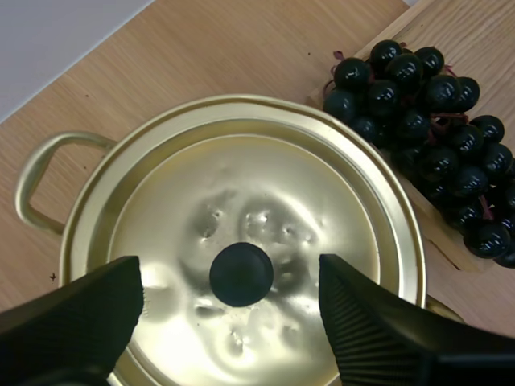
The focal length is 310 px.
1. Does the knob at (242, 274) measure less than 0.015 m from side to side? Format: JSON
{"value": false}
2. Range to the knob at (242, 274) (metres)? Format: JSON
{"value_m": 0.136}
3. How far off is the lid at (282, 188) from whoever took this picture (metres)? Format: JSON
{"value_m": 0.151}
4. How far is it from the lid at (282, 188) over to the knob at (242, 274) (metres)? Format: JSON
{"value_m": 0.045}
